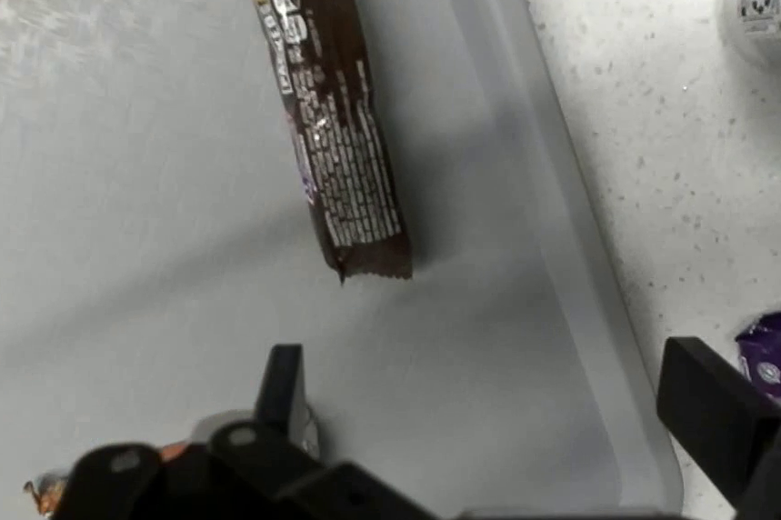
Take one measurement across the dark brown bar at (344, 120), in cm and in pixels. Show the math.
Physical size ≈ 2.9 cm
Edge pixels: (291, 135), (376, 112)
Apparent size = √((376 − 291)² + (135 − 112)²) = 88 px
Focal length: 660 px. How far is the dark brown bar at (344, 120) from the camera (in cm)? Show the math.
Distance = focal length × physical size ÷ apparent size = 660 × 2.9 ÷ 88 = 21.8 cm
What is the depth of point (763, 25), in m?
0.22
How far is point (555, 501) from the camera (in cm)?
30.3
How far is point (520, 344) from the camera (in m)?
0.28
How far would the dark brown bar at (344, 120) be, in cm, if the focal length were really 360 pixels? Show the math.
Distance = focal length × physical size ÷ apparent size = 360 × 2.9 ÷ 88 = 11.9 cm
